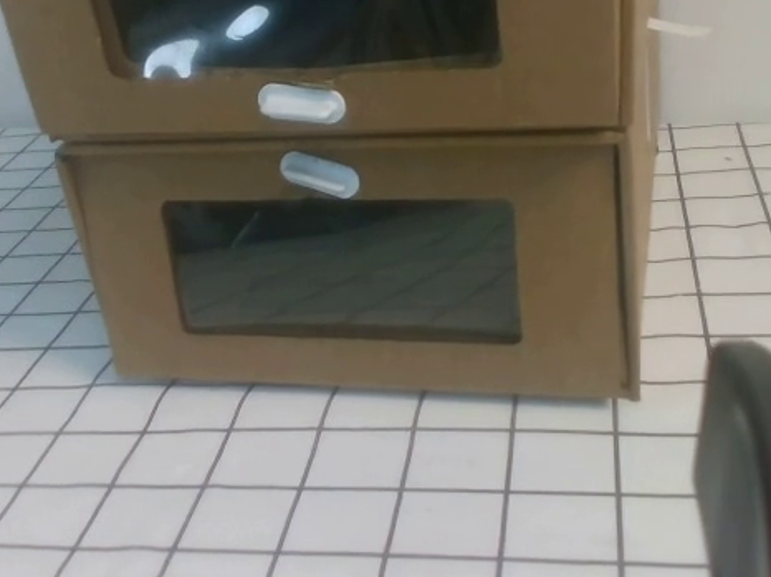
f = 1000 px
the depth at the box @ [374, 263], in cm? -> About 50.0 cm from the camera.
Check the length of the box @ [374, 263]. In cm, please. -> 29.2 cm end to end.
